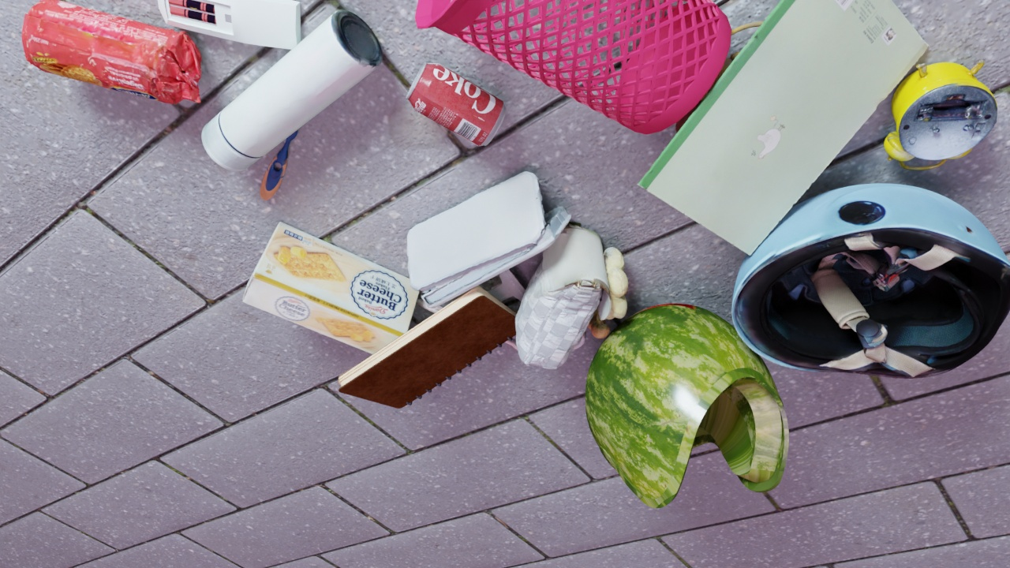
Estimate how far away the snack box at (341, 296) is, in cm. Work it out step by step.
Edges: (258, 260), (409, 325)
Real span: about 21.5 cm
Span in pixels = sqrt((409 - 258)^2 + (325 - 260)^2) = 164 px
Focal length: about 720 px
Depth = focal length * real span / span in pixels = 720 * 21.5 / 164 = 94.4 cm
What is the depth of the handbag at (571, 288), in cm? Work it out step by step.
Edges: (566, 228), (565, 361)
Real span: about 16.6 cm
Span in pixels = sqrt((566 - 565)^2 + (361 - 228)^2) = 133 px
Depth = focal length * real span / span in pixels = 720 * 16.6 / 133 = 89.9 cm
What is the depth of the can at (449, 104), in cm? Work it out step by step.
Edges: (415, 79), (498, 131)
Real span: about 10.3 cm
Span in pixels = sqrt((498 - 415)^2 + (131 - 79)^2) = 98 px
Depth = focal length * real span / span in pixels = 720 * 10.3 / 98 = 75.7 cm
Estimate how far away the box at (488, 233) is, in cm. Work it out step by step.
Edges: (414, 289), (561, 208)
Real span: about 20.0 cm
Span in pixels = sqrt((561 - 414)^2 + (289 - 208)^2) = 168 px
Depth = focal length * real span / span in pixels = 720 * 20.0 / 168 = 85.7 cm
